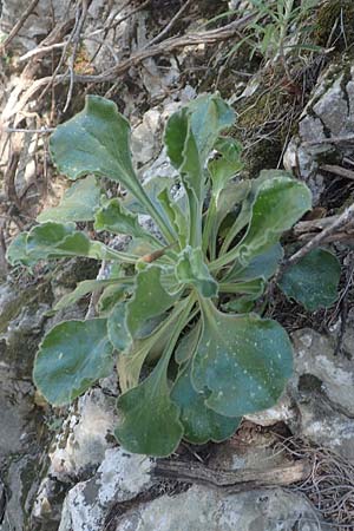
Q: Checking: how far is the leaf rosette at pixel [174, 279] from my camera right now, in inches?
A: 27.7 inches
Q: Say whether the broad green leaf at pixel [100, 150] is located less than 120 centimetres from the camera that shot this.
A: yes
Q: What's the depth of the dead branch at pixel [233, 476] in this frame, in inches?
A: 29.4 inches
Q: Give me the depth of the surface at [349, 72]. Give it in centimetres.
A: 79.5 centimetres
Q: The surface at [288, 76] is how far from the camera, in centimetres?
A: 83.7 centimetres
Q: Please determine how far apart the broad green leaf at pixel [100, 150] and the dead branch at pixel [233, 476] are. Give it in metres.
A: 0.287 metres
